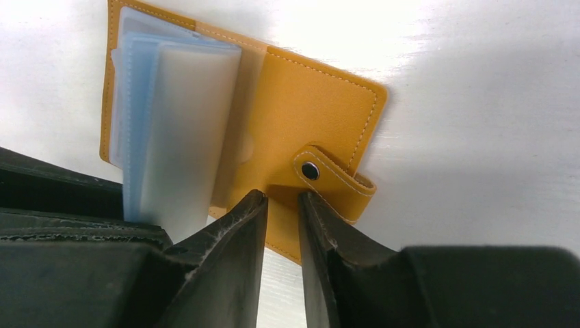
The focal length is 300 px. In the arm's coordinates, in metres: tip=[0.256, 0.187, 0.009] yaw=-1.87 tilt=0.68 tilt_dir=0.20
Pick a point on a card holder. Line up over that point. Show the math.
Card holder: pixel (307, 107)
Spot straight below the gripper: (287, 194)
Offset right in the image ≈ 0.009 m
Offset up in the image ≈ 0.046 m
Image right, in the arm's axes = (cos(yaw), sin(yaw)) = (cos(-1.87), sin(-1.87)) = (-0.295, -0.956)
Image up, in the arm's axes = (-sin(yaw), cos(yaw)) = (0.956, -0.295)
Move = offset right × image right + offset up × image up = 0.009 × (-0.295, -0.956) + 0.046 × (0.956, -0.295) = (0.041, -0.022) m
Target = tip + move = (0.256, 0.187) + (0.041, -0.022) = (0.297, 0.165) m
Length of the move = √(0.041² + (-0.022)²) = 0.047 m
Lined up before the move (within 0.02 m)? 0.047 ≥ 0.02, so no
